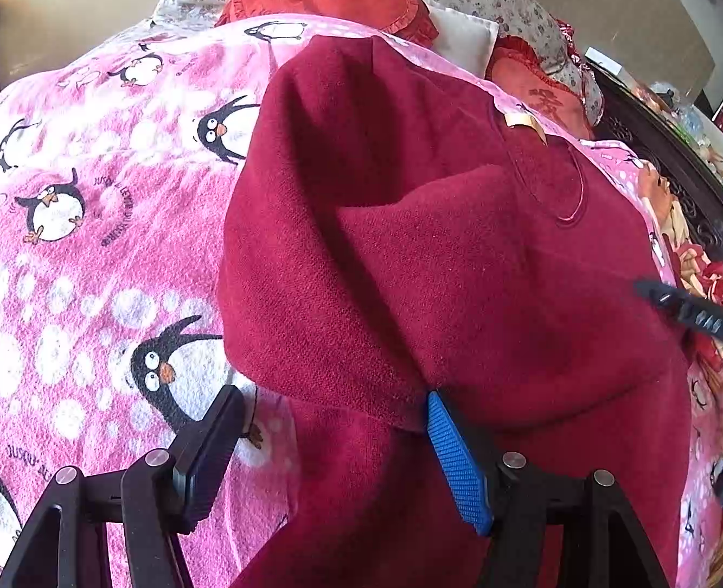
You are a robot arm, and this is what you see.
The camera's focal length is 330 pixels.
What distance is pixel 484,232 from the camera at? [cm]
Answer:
12.4 cm.
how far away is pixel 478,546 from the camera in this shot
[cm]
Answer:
10.4 cm.
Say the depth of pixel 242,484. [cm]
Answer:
9.6 cm.
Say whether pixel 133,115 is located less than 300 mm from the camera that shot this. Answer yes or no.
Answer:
Yes.
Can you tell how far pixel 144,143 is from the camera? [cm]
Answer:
15.0 cm.
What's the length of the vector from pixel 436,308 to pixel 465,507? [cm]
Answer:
6.8 cm.
